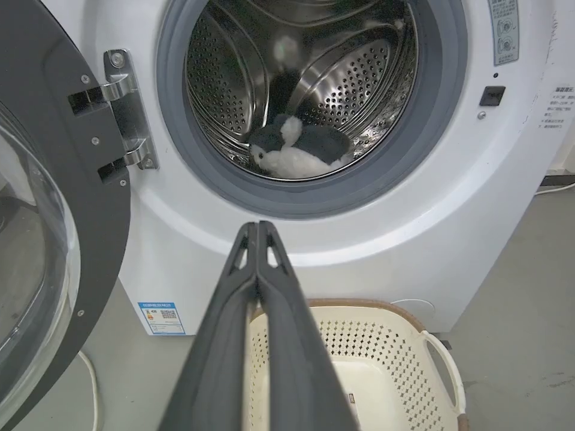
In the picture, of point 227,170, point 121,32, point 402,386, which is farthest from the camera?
point 402,386

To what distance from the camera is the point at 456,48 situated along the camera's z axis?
0.305 metres

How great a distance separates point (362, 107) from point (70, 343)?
0.709 m

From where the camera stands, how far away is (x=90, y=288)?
12.14 inches

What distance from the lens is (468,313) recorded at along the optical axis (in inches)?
26.55

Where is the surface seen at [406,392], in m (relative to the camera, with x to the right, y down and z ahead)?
(0.196, 0.296, 0.508)

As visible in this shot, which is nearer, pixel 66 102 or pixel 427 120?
pixel 66 102

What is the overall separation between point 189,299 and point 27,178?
0.339m

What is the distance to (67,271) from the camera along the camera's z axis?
8.97 inches

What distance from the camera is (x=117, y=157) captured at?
11.61 inches

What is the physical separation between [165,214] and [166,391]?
346 mm

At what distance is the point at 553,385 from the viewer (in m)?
0.556

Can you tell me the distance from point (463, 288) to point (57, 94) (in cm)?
61.4

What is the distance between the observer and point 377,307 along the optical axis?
511 mm

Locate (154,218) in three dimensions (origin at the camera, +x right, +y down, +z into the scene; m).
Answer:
(-0.188, 0.005, 0.395)

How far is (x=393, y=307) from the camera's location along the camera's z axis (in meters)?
0.502

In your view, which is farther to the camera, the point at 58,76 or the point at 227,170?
the point at 227,170

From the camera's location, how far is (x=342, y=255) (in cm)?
46.5

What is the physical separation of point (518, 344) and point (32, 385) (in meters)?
0.790

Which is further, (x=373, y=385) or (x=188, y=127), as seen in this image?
(x=373, y=385)

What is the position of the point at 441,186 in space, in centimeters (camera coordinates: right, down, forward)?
(20.3, -3.9, 41.0)

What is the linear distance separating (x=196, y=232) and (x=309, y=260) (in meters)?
0.181

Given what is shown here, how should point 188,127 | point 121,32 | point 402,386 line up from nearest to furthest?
point 121,32
point 188,127
point 402,386
